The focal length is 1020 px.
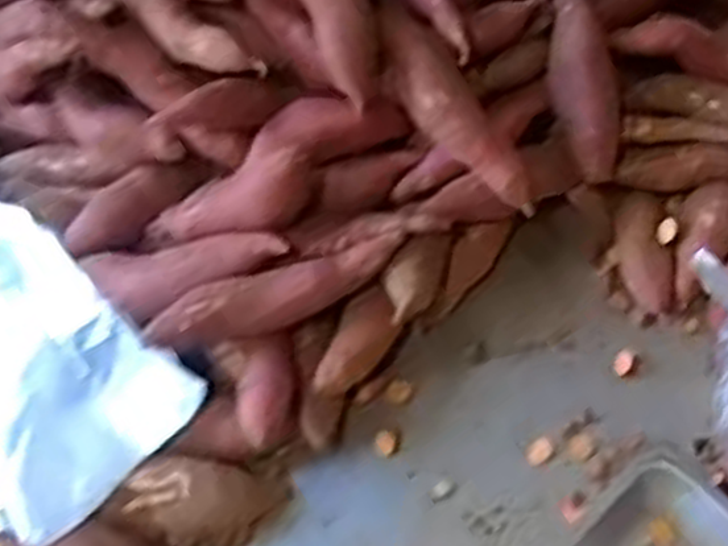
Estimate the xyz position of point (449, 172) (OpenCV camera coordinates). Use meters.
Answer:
(0.060, -0.069, 0.693)

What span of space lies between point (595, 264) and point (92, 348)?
1.108ft

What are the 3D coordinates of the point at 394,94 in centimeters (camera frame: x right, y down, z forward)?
(2.3, -12.2, 69.3)

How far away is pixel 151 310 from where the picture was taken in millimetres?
713

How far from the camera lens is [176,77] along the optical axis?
734 millimetres

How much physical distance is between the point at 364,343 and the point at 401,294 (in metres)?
0.040

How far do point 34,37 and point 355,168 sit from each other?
0.234m

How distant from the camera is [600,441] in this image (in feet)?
2.171

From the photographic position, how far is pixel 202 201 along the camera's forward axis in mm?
712

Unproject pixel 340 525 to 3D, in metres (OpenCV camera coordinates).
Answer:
(-0.008, 0.156, 0.683)

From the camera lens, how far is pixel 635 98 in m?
0.704

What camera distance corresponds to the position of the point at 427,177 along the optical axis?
69.8 cm

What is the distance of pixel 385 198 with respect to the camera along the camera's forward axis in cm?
71.5

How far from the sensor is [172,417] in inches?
26.67

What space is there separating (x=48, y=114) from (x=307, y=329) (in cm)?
26.5

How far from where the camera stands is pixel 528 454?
670 mm

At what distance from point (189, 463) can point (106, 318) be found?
0.105m
